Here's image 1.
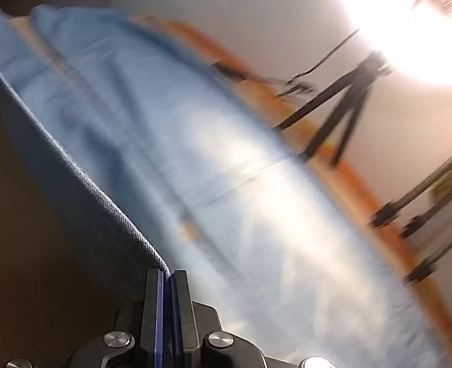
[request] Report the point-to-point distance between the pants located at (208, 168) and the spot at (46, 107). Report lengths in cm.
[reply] 19.5 centimeters
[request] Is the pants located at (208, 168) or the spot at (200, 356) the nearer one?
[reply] The spot at (200, 356)
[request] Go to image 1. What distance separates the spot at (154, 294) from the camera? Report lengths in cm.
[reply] 9.7 centimeters
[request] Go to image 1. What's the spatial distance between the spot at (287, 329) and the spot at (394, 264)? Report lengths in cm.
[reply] 28.1 centimeters
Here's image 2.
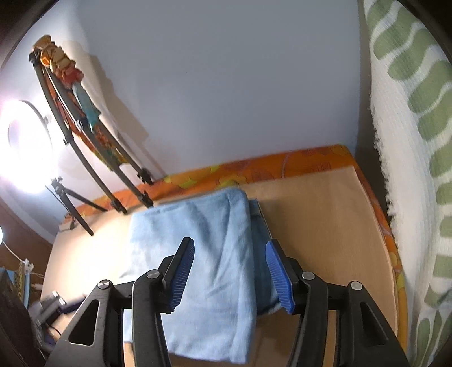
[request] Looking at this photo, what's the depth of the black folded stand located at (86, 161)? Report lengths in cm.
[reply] 28.7 centimeters
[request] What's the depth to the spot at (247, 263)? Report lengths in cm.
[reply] 19.7 centimeters
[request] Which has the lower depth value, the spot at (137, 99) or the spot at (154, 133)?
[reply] The spot at (137, 99)
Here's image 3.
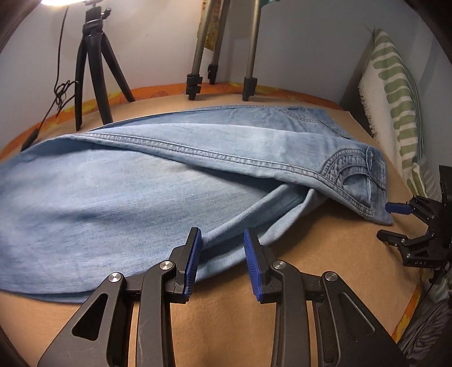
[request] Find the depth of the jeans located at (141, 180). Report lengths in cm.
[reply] 15.5 centimeters
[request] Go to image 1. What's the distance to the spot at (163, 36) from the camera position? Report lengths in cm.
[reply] 53.8 centimeters
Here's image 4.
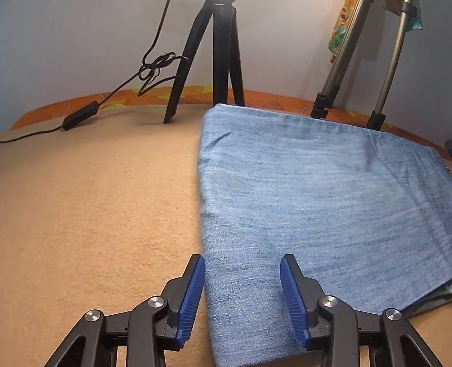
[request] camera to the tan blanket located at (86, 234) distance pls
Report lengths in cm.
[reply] 14.3 centimeters
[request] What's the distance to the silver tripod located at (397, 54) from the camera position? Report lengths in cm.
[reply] 27.3 centimeters
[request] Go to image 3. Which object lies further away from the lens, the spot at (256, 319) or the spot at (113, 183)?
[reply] The spot at (113, 183)
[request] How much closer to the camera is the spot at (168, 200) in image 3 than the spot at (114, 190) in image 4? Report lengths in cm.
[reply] 2.9 centimeters
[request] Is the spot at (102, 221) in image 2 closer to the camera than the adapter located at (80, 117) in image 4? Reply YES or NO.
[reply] NO
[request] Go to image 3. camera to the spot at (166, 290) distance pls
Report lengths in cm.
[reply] 6.4 centimeters
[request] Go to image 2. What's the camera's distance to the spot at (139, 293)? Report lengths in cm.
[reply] 6.0 centimeters
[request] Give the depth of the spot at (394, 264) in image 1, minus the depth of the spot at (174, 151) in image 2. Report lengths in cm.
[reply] 6.1 centimeters
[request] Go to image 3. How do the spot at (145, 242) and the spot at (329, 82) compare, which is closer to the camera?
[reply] The spot at (145, 242)
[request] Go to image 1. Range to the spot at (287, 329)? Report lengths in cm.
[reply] 26.2 centimeters
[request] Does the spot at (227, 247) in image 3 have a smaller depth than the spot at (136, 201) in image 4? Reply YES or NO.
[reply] YES
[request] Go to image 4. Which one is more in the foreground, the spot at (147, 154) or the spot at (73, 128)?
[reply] The spot at (147, 154)
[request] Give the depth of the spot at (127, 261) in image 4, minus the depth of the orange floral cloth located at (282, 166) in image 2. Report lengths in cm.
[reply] -21.1 centimeters
